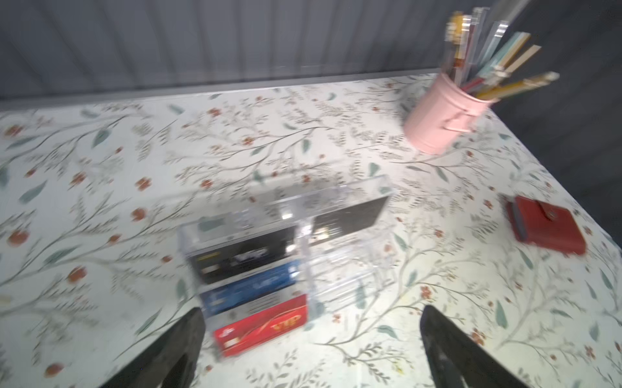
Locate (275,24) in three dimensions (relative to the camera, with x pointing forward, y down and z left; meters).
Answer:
(0.367, -0.268, 0.061)

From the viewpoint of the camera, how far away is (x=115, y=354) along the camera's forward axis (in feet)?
0.66

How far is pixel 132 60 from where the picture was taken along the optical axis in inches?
13.21

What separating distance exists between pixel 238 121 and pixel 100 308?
27.2cm

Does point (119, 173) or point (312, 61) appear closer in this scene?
point (119, 173)

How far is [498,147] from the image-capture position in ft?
1.50

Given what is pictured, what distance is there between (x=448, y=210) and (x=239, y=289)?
334 millimetres

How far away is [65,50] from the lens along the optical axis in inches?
11.70

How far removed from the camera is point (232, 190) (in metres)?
0.30

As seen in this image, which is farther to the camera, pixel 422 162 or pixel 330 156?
pixel 422 162

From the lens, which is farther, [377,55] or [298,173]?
[377,55]

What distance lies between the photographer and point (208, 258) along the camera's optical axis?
6.75 inches

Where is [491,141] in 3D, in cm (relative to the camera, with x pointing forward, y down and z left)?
(46.1, -10.6, -38.1)

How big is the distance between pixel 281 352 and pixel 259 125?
29.8cm

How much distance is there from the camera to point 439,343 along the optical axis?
0.262ft

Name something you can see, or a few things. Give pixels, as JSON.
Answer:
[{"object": "clear acrylic rack", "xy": [336, 201]}]

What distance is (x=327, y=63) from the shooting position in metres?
0.47

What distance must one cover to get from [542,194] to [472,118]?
0.778ft
